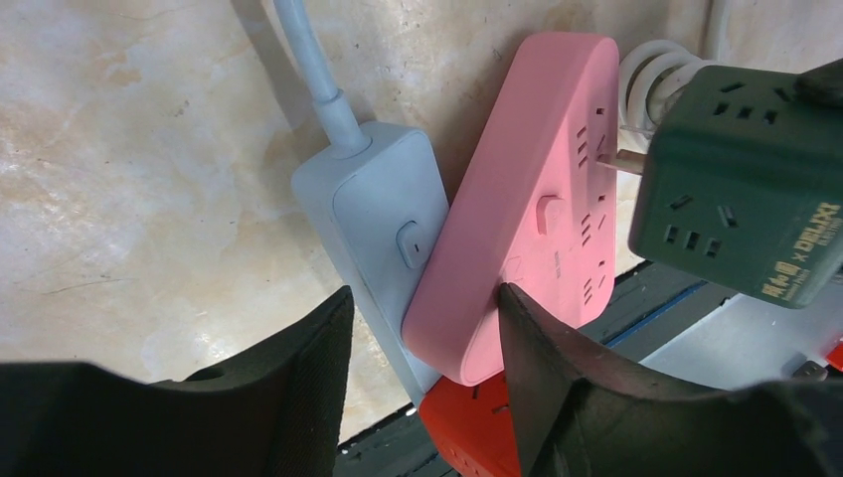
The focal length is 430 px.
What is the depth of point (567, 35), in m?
0.15
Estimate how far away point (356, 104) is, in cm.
15.2
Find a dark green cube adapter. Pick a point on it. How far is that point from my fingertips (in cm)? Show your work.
Where the fingertips would meet: at (428, 294), depth ≈ 14.9 cm
Dark green cube adapter: at (739, 219), depth ≈ 12.8 cm
Ahead = object depth − fingertip depth = 12.8 − 14.9 = -2.1 cm
Right of the fingertips ≈ 9.4 cm
Down from the fingertips ≈ -2.5 cm
Straight-line distance = √(ahead² + right² + down²) = √((-2.1)² + 9.4² + (-2.5)²) = 10.0 cm
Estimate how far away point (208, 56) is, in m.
0.12
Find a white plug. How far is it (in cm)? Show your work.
Location: (367, 186)
Edge pixels: (311, 222), (432, 154)
Apparent size = √((432 − 311)² + (222 − 154)²) = 139 px
Real size ≈ 4.6 cm
Distance from the camera = focal length × real size ÷ apparent size = 430 × 4.6 ÷ 139 = 14.2 cm
